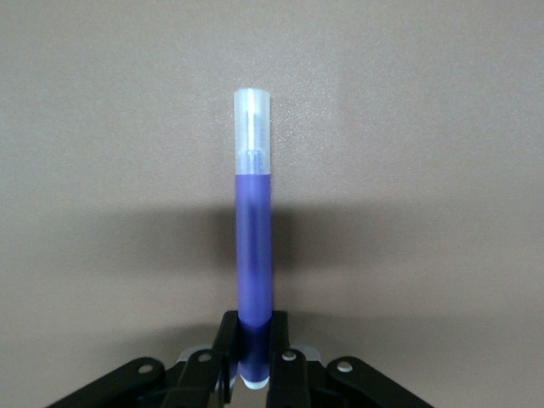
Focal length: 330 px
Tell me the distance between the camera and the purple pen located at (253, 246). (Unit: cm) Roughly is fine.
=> ~14cm
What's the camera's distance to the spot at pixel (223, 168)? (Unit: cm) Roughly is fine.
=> ~14cm
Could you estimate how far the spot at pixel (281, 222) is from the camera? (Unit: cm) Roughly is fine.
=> ~15cm
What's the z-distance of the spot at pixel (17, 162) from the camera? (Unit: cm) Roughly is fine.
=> ~14cm
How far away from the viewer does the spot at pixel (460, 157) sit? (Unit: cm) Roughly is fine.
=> ~14cm
